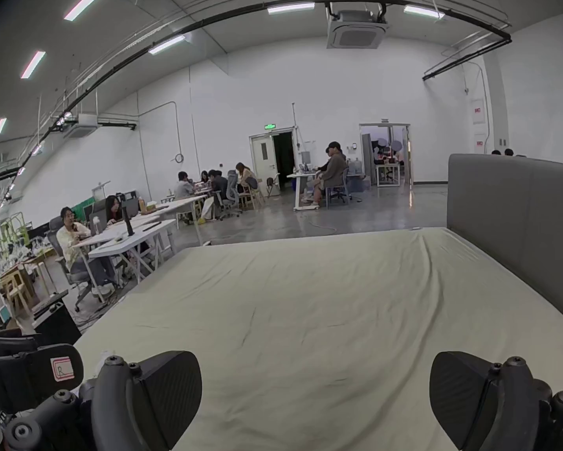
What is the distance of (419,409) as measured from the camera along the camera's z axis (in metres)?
0.295

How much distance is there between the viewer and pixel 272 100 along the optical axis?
6.543m

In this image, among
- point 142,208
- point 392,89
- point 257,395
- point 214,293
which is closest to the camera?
point 257,395

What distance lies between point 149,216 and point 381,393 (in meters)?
2.562

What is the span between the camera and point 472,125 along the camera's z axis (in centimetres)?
516.6

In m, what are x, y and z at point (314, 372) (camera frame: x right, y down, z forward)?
(0.075, 0.369, 0.478)

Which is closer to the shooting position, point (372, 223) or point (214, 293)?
point (214, 293)

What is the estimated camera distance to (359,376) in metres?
0.431

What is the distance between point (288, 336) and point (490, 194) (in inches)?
43.76

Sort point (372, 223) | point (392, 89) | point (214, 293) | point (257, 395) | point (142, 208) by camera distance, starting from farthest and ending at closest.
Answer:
point (392, 89) > point (372, 223) > point (142, 208) > point (214, 293) > point (257, 395)

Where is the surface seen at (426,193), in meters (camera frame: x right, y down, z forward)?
(3.908, -0.975, 5.203)

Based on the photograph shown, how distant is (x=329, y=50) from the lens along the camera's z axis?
5745 millimetres

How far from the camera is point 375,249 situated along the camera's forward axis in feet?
3.665

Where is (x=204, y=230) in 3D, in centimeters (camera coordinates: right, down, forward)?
(-163.3, 8.4, 456.1)

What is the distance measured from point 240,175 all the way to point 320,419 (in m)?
5.815

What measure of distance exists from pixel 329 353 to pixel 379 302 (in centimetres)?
27.6

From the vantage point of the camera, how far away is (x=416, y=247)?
1052mm

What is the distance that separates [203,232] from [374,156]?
5.637m

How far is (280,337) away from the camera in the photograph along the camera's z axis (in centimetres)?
62.9

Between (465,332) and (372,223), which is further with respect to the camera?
(372,223)

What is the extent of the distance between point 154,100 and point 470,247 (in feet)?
32.514

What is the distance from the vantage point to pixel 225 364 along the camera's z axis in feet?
1.804
